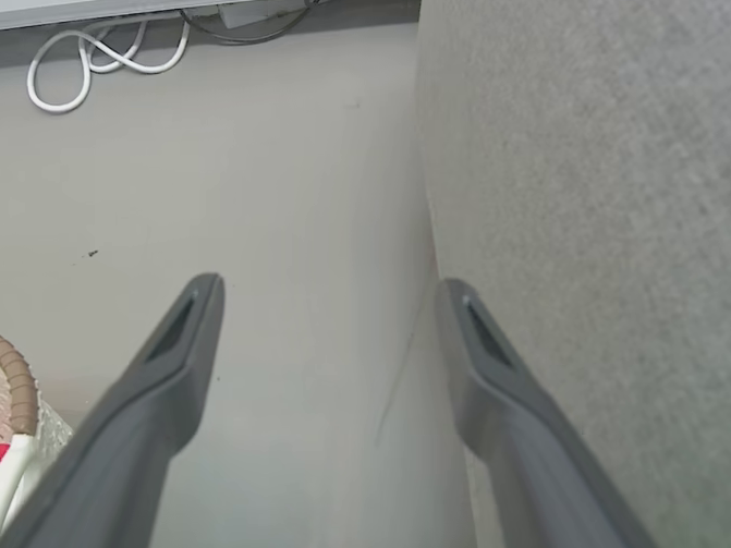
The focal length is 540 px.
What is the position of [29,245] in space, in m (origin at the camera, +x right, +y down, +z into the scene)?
(-0.311, -0.026, 0.472)

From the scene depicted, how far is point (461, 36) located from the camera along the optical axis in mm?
242

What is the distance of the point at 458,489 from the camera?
0.357 m

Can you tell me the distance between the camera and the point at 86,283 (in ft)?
1.472

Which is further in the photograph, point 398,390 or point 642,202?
point 398,390

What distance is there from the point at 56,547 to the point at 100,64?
687mm

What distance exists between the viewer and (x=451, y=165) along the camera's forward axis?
0.261 m

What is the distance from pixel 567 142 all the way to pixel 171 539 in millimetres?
338

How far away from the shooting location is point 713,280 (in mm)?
99

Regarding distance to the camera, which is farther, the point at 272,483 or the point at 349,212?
the point at 349,212

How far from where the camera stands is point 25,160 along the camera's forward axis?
1.748ft

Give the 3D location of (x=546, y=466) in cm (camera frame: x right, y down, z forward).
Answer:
(2.2, 2.4, 6.8)

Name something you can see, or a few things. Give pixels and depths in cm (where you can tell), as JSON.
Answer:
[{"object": "white cable", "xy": [119, 58]}, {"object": "grey floor", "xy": [75, 205], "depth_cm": 49.8}]

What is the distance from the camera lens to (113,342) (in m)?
0.418

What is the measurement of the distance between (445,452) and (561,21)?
0.291m

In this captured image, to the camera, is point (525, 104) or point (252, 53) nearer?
point (525, 104)

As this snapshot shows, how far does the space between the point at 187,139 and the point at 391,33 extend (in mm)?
275

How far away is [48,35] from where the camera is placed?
0.653 meters
